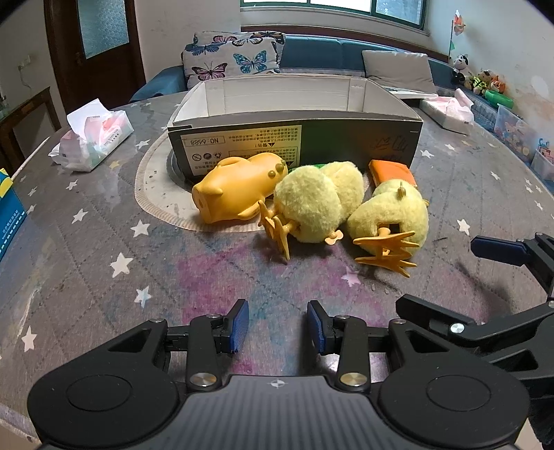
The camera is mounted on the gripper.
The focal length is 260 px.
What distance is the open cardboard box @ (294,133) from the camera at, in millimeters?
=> 235 millimeters
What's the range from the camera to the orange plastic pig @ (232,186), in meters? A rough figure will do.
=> 0.20 meters
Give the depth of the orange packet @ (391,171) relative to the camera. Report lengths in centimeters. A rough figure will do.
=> 25 centimeters
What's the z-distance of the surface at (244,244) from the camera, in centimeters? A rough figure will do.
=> 21 centimeters
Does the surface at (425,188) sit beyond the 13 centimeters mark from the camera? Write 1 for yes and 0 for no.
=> 1
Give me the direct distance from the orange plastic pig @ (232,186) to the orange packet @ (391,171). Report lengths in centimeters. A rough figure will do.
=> 17 centimeters
